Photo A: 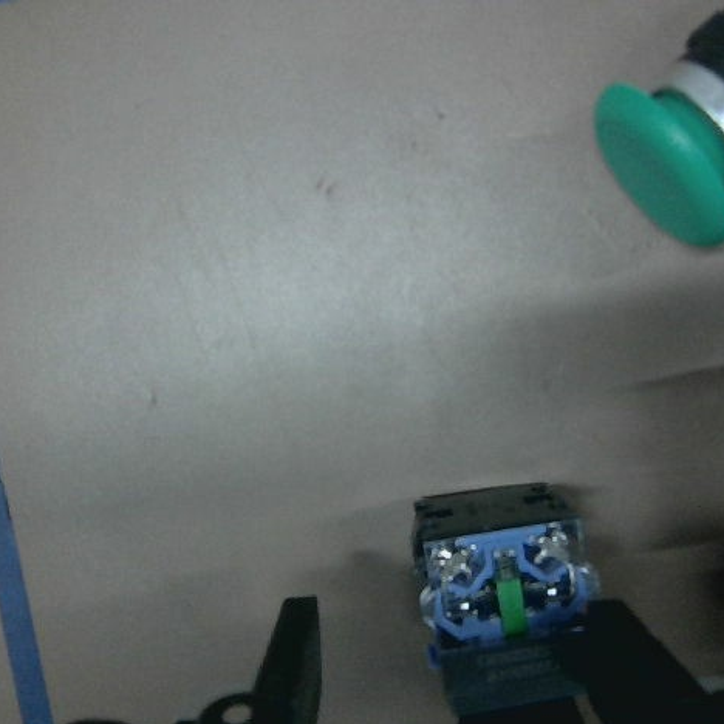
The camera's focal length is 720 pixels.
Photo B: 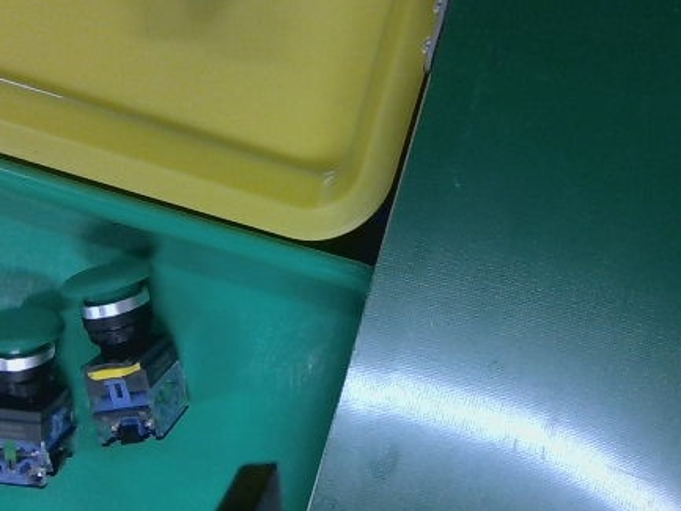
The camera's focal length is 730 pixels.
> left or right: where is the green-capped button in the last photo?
Left
